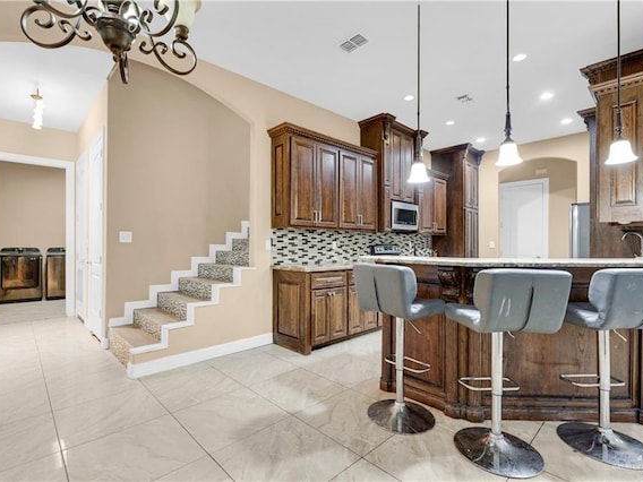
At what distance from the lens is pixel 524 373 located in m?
2.28

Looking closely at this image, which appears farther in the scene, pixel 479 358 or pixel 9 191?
pixel 9 191

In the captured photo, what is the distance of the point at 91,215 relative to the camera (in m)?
4.17

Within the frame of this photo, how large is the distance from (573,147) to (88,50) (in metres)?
6.89

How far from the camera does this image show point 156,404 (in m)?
2.43

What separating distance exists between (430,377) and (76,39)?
12.4 feet

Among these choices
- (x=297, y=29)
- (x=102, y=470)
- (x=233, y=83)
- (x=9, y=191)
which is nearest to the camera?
(x=102, y=470)

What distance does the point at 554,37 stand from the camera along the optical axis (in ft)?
9.91

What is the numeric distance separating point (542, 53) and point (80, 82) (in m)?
4.85

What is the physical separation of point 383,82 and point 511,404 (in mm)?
3368

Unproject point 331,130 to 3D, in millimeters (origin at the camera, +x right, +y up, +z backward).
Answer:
(129, 1555, -4656)

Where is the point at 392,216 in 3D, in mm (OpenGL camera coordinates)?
(1044, 361, -4926)

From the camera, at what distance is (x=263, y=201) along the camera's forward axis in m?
3.81

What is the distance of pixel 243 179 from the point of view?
4.99m

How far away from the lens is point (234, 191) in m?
4.89

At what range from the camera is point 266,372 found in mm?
3052

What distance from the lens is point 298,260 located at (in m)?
4.22

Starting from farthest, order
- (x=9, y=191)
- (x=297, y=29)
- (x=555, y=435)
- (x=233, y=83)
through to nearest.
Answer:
(x=9, y=191) > (x=233, y=83) > (x=297, y=29) > (x=555, y=435)

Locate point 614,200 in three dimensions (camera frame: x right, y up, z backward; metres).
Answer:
(2.69, 0.37, -3.09)

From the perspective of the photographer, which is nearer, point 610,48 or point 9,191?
point 610,48

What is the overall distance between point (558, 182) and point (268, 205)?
555cm

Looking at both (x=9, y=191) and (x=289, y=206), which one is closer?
(x=289, y=206)

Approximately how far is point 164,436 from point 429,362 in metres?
1.86
